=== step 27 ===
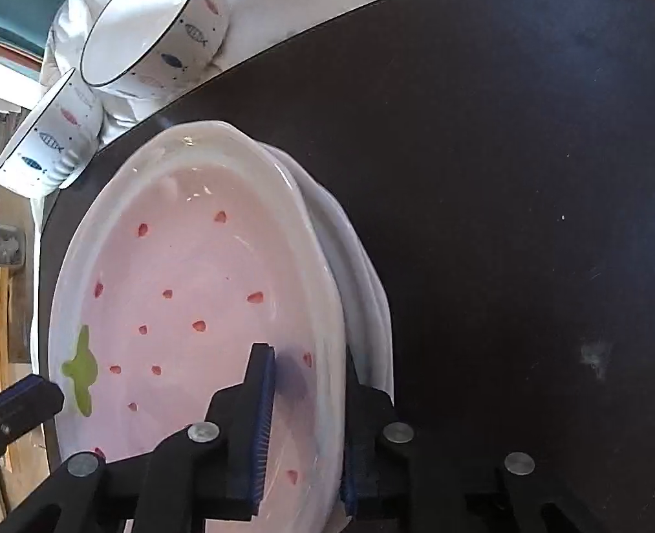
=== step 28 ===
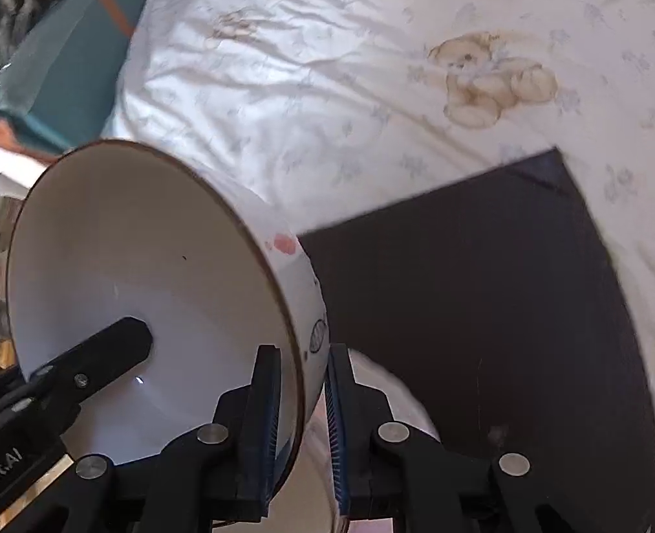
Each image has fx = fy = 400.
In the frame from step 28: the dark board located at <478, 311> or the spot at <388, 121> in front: The dark board located at <478, 311>
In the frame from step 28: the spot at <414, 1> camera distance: 15.4 inches
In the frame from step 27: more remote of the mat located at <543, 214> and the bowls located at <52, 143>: The bowls
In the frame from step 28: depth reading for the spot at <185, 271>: 5.7 inches
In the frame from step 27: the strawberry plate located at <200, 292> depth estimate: 6.1 inches
